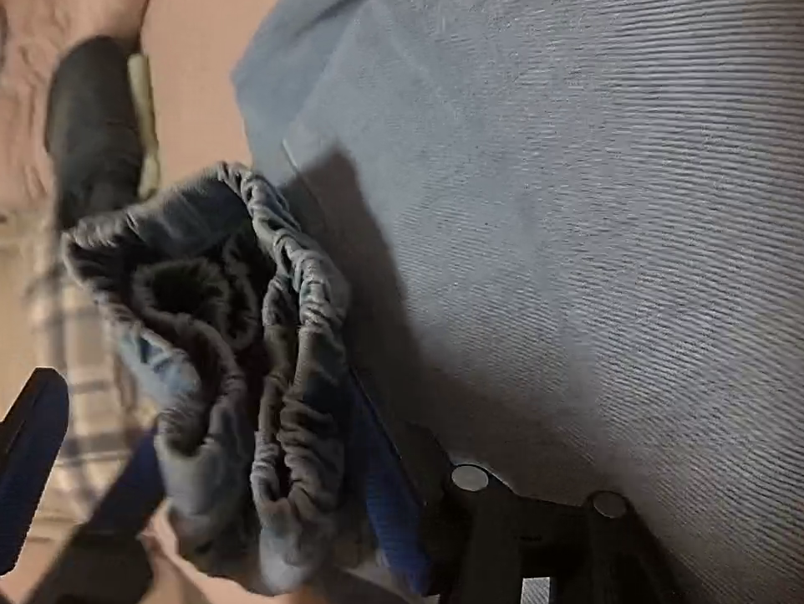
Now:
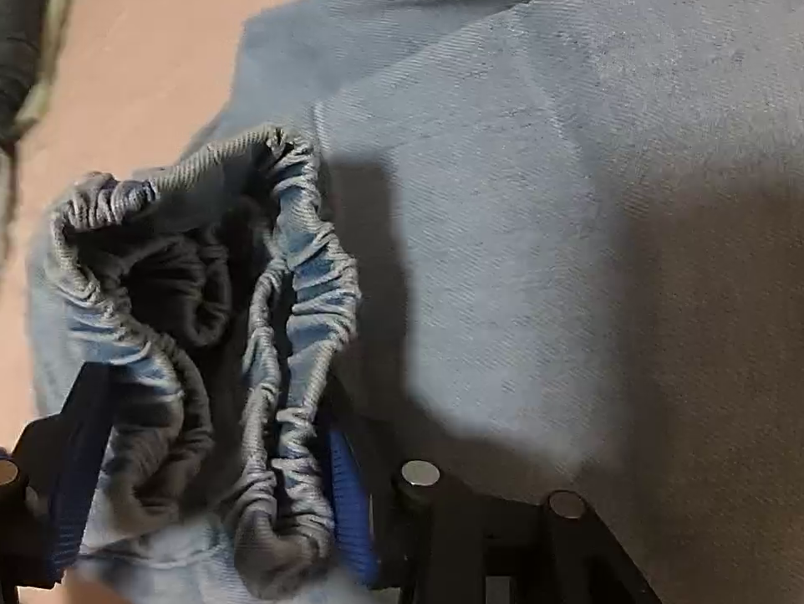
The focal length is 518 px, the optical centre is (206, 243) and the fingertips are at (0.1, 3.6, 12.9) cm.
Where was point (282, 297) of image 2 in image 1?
[291, 298]
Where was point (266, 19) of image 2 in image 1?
[246, 67]
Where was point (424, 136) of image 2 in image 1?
[355, 138]
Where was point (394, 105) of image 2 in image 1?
[329, 119]
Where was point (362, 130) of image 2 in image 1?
[317, 148]
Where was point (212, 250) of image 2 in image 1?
[232, 268]
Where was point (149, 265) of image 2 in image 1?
[186, 289]
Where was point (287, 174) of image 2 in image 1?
[247, 199]
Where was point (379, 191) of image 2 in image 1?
[347, 193]
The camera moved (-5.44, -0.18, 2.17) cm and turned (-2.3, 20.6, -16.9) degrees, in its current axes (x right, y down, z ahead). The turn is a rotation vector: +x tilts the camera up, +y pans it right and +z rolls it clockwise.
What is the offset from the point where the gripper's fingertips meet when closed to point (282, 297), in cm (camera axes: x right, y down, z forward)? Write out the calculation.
Match in image 1: (291, 298)
Lens distortion: small
Without the rotation = (291, 298) rotated by (2.3, -20.6, 16.9) degrees = (88, 272)
Parallax in x = 88 - 282 = -194 px
Pixels from centre = 88 - 206 = -118 px
Depth = (focal length · move right - pixels from centre · move ahead) / parallax = (518 · (-5.44) - (-118) · 2.17) / (-194) = (-2817.92 - (-256.06)) / (-194) = -2561.86 / (-194) = 13.2 cm
Right of the camera = (x - centre x) · depth / focal length = (282 - 206) · 13.2 / 518 = 1.9 cm
Down from the camera = (y - centre y) · depth / focal length = (297 - 243) · 13.2 / 518 = 1.4 cm
From the fingertips = (right, down, depth) - fingertips = (1.9, 1.4, 13.2) - (0.1, 3.6, 12.9) = (1.8, -2.2, 0.3) cm
Would the fingertips close on that exact spot? no
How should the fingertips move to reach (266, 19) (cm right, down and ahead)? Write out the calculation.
Match in image 1: (246, 67)
Lens distortion: significant, but it mostly cancels in the depth
Without the rotation = (246, 67) rotated by (2.3, -20.6, 16.9) degrees = (114, 32)
Parallax in x = 114 - 266 = -152 px
Pixels from centre = 114 - 206 = -92 px
Depth = (focal length · move right - pixels from centre · move ahead) / parallax = (518 · (-5.44) - (-92) · 2.17) / (-152) = (-2817.92 - (-199.64)) / (-152) = -2618.28 / (-152) = 17.2 cm
Right of the camera ≈ 2.1 cm
Down from the camera ≈ -8.0 cm
From the fingertips = (right, down, depth) - fingertips = (2.1, -8.0, 17.2) - (0.1, 3.6, 12.9) = (2.0, -11.6, 4.3) cm
Would the fingertips close on that exact spot? no
